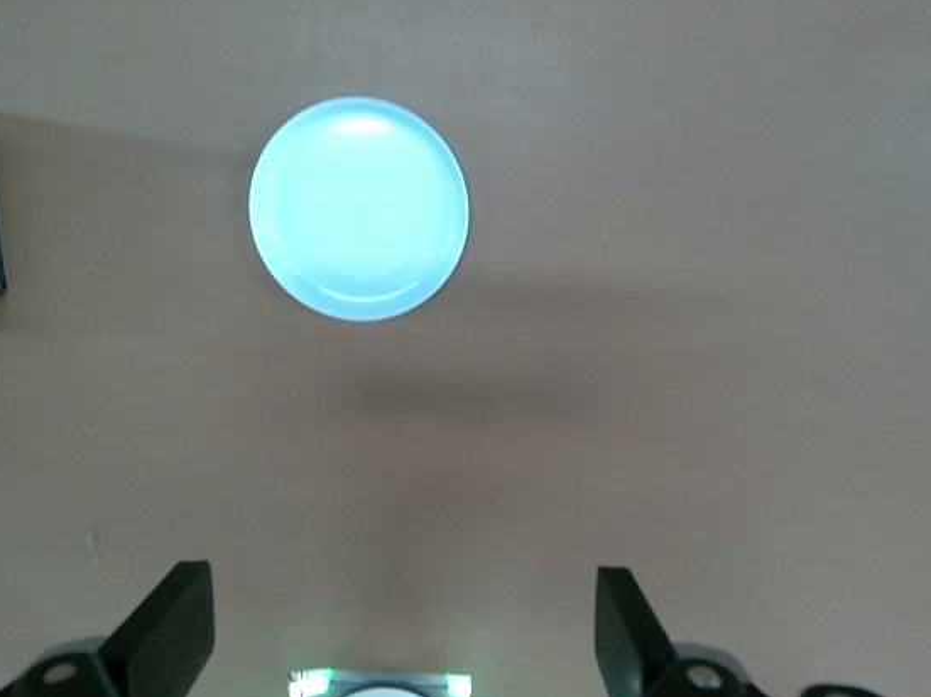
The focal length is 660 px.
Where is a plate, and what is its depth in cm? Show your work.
Position in the image: (357, 186)
Edges: (358, 97), (358, 319)
Apparent size = 319 − 97 = 222 px
Real size ≈ 18.8 cm
Depth = focal length × real size ÷ apparent size = 660 × 18.8 ÷ 222 = 55.9 cm
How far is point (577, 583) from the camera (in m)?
0.678
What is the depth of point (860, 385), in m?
0.620
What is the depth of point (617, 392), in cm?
61.9
